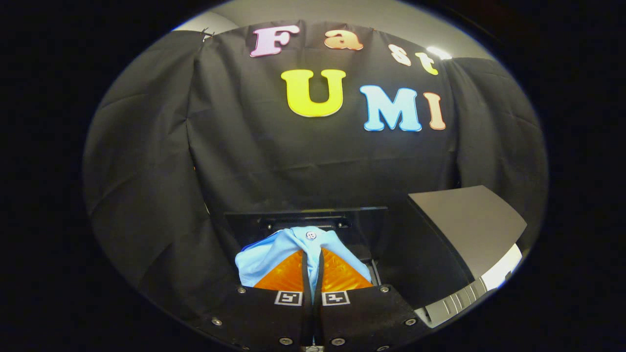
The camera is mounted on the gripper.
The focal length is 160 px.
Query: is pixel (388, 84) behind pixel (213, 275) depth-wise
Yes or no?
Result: yes
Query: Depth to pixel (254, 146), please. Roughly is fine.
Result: That's 0.70 m.
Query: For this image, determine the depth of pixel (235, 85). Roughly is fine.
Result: Around 0.53 m.
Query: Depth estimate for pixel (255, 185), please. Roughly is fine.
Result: Its depth is about 0.76 m.
